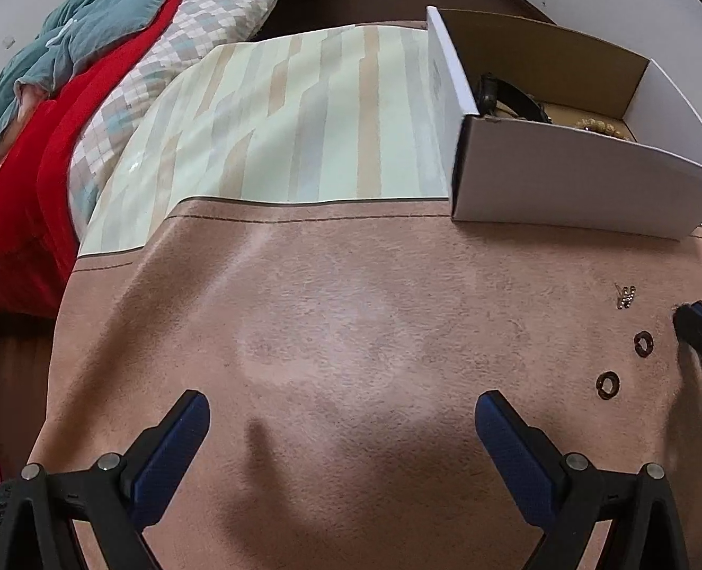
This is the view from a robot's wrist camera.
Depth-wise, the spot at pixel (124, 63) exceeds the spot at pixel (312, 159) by 8.7 cm.
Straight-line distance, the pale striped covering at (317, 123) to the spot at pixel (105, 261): 17.7 cm.
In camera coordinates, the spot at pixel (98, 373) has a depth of 14.1 cm.
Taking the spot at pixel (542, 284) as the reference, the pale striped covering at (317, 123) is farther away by 4.8 cm.
